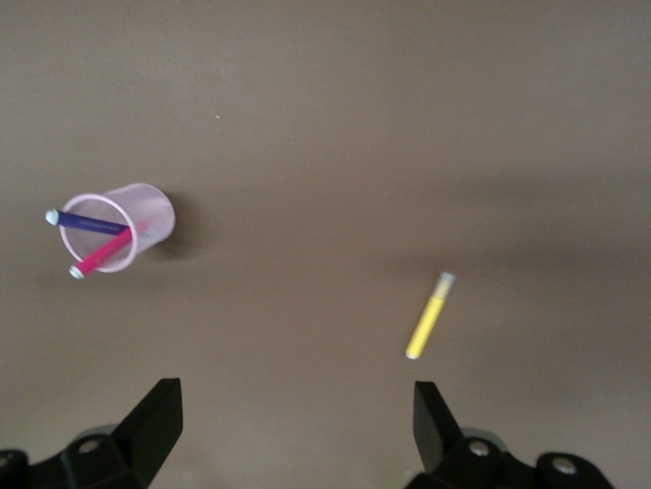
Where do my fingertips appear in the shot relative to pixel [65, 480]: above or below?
The fingertips appear above pixel [65, 480] in the shot.
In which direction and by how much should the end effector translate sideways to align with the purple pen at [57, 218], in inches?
Best guess: 10.7 inches left.
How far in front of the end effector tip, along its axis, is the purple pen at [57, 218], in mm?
259 millimetres.
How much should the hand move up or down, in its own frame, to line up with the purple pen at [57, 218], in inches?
The gripper's vertical error to the purple pen at [57, 218], expressed in its own frame, is 2.3 inches up.
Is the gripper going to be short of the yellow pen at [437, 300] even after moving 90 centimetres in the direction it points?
No.
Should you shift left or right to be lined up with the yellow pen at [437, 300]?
Right, that's it.
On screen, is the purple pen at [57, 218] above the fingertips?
Yes.
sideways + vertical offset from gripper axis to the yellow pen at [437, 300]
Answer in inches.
It's 6.3 inches right and 2.1 inches down in the gripper's frame.
